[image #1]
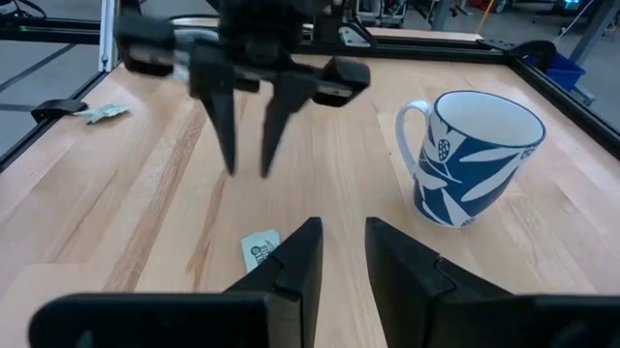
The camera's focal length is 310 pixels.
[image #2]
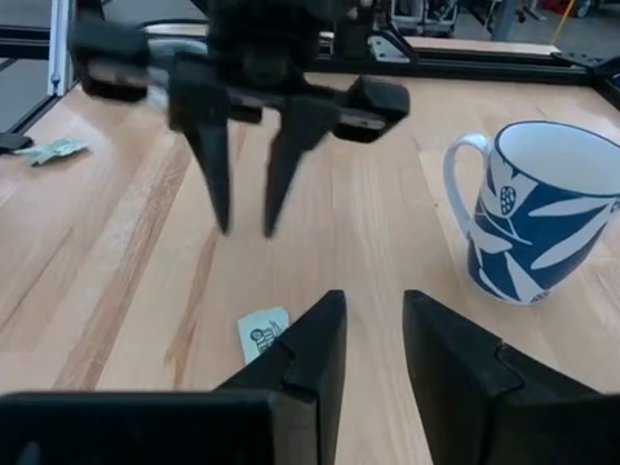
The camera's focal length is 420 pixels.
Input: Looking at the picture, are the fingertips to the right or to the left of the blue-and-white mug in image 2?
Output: left
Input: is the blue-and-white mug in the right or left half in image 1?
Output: right
